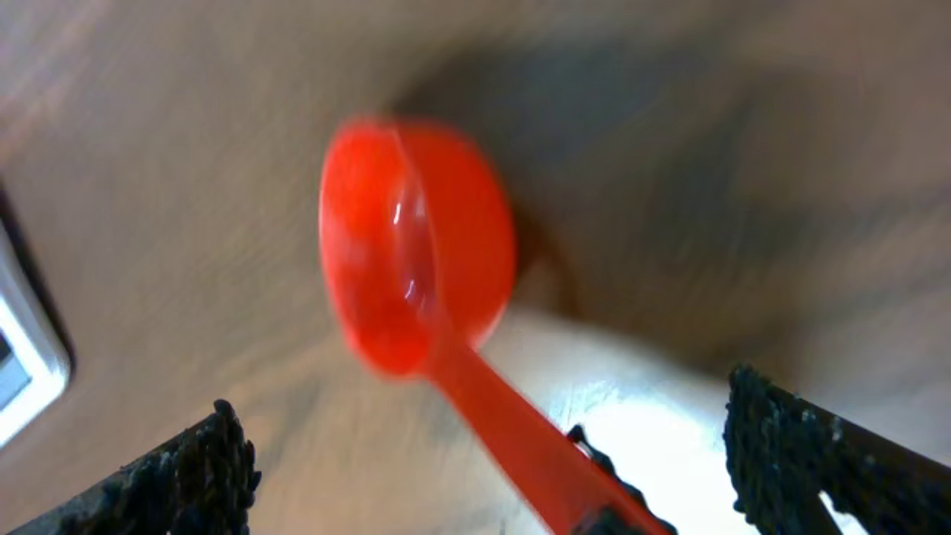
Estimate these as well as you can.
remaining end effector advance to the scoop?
6.0 centimetres
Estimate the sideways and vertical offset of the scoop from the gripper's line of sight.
1.7 centimetres left, 3.0 centimetres up
